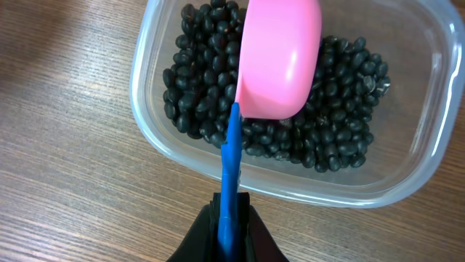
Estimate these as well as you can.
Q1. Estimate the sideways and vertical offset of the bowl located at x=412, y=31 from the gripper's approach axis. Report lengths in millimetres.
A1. It's 143 millimetres right and 66 millimetres up.

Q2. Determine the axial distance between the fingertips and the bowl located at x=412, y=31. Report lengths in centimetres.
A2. Roughly 13.0 centimetres ahead of the tips.

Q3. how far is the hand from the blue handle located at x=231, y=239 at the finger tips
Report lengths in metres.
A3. Looks like 0.025 metres.

